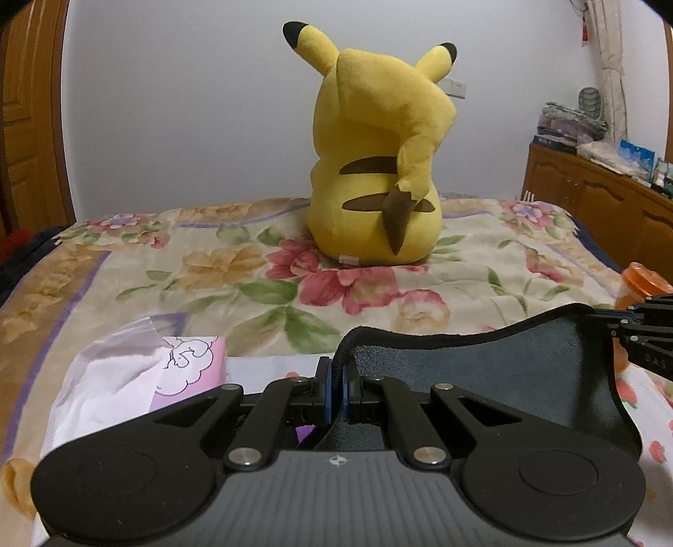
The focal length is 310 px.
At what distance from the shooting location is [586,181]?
110.7 cm

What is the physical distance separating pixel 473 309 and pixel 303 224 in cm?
36.6

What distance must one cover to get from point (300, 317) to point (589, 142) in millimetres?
1711

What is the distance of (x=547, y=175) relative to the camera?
4.502ft

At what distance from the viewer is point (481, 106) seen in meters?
1.316

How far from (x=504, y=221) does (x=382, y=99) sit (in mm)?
539

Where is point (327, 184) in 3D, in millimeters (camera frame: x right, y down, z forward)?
(-20, -173, 488)

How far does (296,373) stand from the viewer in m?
0.282

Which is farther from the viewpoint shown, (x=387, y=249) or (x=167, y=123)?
(x=167, y=123)

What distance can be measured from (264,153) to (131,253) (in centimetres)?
98.8

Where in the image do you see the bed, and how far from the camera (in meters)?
(125, 269), 0.438 meters

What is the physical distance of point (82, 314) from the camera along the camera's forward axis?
326mm

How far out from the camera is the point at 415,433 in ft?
0.222

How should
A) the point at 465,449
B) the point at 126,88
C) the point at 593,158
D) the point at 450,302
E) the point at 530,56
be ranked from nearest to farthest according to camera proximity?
the point at 465,449 → the point at 450,302 → the point at 126,88 → the point at 593,158 → the point at 530,56

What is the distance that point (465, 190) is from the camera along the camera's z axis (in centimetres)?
158.8

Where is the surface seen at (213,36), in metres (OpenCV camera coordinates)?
(-0.552, -1.112, 0.940)

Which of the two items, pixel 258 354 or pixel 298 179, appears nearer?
pixel 258 354

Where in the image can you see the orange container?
(639, 282)

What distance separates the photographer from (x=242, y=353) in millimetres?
332
